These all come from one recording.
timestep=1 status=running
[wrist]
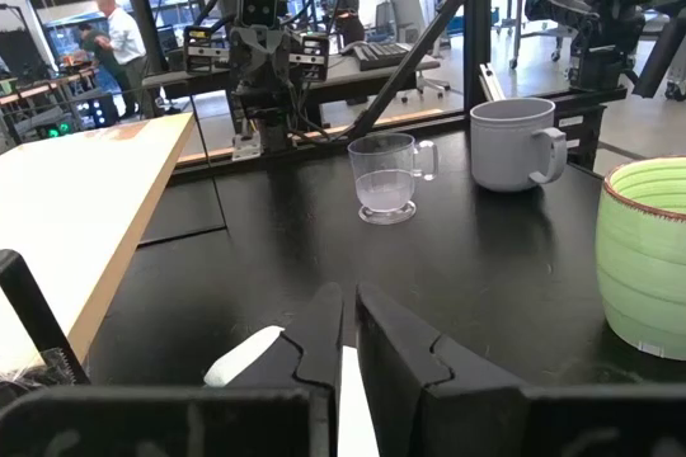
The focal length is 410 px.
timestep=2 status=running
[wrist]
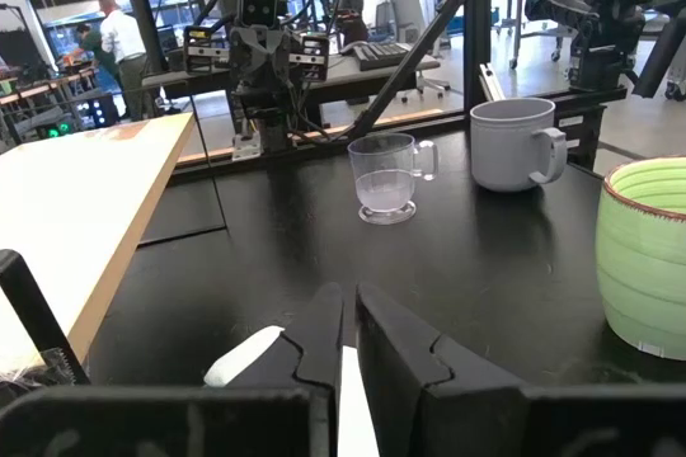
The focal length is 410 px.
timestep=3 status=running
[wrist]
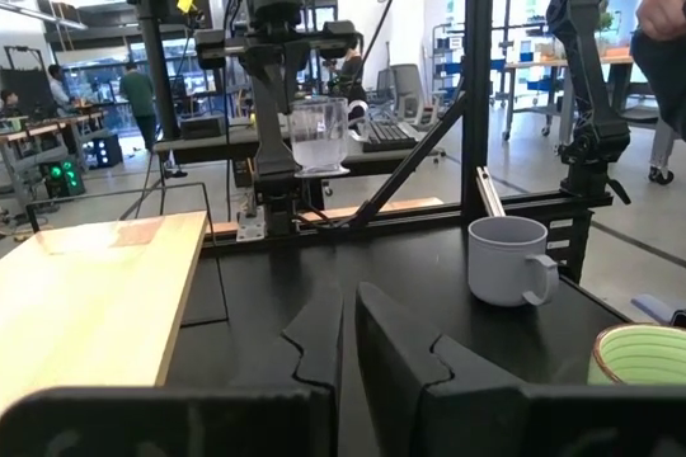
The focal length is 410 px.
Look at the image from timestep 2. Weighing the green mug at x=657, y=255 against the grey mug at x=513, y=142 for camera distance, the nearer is the green mug.
